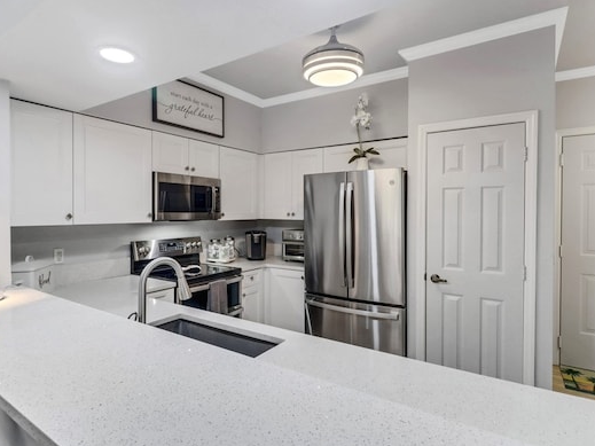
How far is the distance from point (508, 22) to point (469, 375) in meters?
2.27

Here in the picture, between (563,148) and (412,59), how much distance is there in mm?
1665

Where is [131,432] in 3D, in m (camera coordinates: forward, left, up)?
(0.61, 0.31, -0.38)

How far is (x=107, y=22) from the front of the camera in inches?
47.8

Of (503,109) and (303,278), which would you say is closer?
(503,109)

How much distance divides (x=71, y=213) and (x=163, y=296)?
82 cm

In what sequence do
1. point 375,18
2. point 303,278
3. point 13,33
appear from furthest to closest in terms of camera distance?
point 303,278, point 375,18, point 13,33

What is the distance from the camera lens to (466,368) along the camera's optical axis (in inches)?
96.4

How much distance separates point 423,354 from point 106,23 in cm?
273

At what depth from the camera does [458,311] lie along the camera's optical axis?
249cm

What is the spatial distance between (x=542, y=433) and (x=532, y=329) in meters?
1.70

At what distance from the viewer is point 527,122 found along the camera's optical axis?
2272 millimetres

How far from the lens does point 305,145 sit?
3711 mm

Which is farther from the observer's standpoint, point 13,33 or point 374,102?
point 374,102

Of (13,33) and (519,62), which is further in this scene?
(519,62)

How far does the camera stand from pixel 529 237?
2276 millimetres

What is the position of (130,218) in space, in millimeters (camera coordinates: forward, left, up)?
(2567, 1290, 34)

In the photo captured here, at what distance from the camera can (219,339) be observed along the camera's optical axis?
1.57 meters

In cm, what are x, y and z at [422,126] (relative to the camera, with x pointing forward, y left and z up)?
(260, -93, 72)

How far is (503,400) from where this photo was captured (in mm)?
987

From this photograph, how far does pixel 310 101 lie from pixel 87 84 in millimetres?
2342

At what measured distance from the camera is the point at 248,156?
380 centimetres

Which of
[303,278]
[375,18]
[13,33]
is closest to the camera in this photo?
[13,33]
